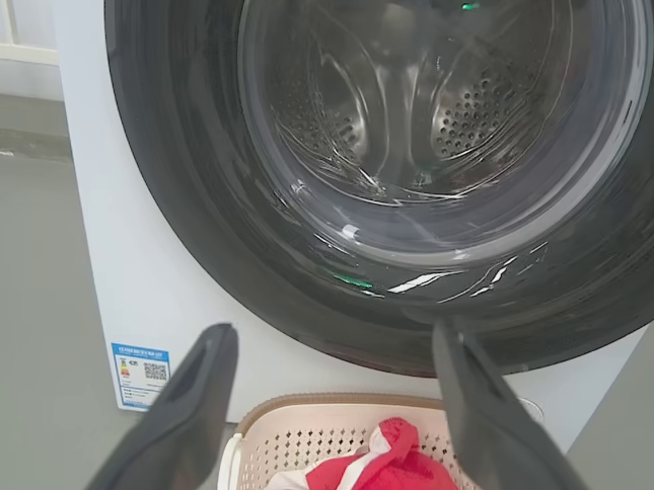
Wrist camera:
Can you tell how far the spot at pixel (x=501, y=49) is from the camera?
About 41.1 cm.
How much more remote from the camera is the spot at pixel (x=44, y=79) than the spot at pixel (x=371, y=107)?
About 79.1 cm.
Find the distance between the spot at pixel (x=51, y=77) and the camera.
About 123.9 cm.
What distance separates the spot at pixel (x=569, y=57) from the camera?
About 39.9 cm.
Tell me the distance from the viewpoint to the spot at pixel (x=430, y=484).
About 44.1 cm.
Give me the range from the camera to the spot at pixel (x=531, y=325).
About 44.1 cm.
Give the 3D distance separating the spot at pixel (x=430, y=484) and the spot at pixel (x=371, y=107).
About 34.9 cm.
